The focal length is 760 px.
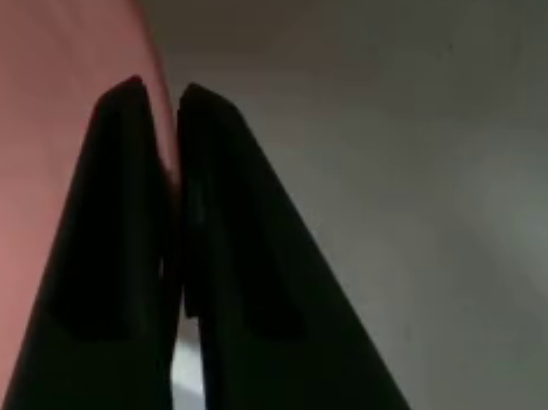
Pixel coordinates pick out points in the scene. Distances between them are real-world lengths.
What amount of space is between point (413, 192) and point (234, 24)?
2.66 inches

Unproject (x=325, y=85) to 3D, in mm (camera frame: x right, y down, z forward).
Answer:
(13, -32, 203)

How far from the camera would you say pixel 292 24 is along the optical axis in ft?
0.688

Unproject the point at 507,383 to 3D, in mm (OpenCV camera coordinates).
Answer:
(48, 37, 178)

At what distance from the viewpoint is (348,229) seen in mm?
192

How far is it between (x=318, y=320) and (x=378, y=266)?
10.6 centimetres

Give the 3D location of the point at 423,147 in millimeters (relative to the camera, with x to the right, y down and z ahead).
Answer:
(35, -14, 195)

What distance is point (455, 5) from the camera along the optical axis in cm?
20.5

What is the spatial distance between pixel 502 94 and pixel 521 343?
2.34 inches

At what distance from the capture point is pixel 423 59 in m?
0.202

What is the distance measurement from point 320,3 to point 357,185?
0.175ft

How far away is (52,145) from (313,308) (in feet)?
0.237

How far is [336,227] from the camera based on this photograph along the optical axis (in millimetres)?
192

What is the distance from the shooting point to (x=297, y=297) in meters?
0.086

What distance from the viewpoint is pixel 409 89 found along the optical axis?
0.200 meters

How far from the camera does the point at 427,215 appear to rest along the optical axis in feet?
0.625

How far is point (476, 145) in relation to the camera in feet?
0.636
